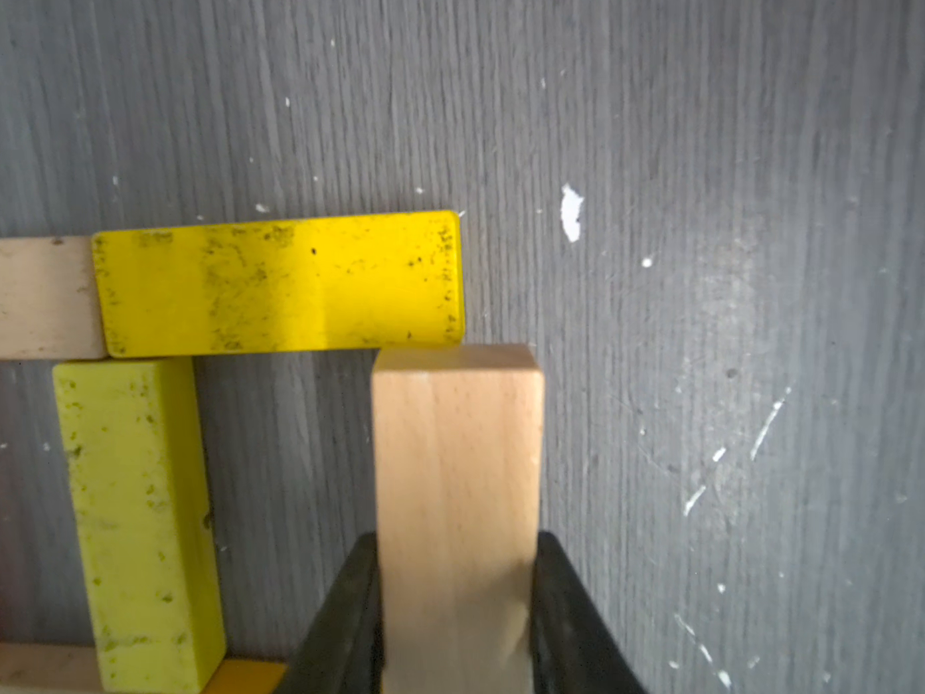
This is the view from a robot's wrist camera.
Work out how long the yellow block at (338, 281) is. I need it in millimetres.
Approx. 89 mm
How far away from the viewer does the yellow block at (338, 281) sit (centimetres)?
Approx. 10.5 cm
